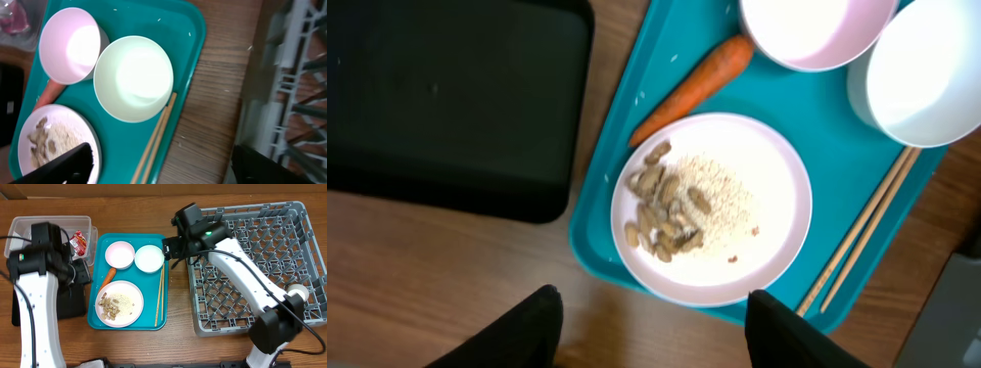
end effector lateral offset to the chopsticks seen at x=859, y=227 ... 8.2 inches to the right.
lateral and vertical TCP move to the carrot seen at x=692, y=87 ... 1.2 inches to the right and 0.9 inches up.
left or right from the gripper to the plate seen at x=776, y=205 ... Right.
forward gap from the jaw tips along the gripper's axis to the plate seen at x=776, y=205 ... 8.2 inches.
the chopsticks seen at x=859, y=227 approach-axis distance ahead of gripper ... 8.3 inches.
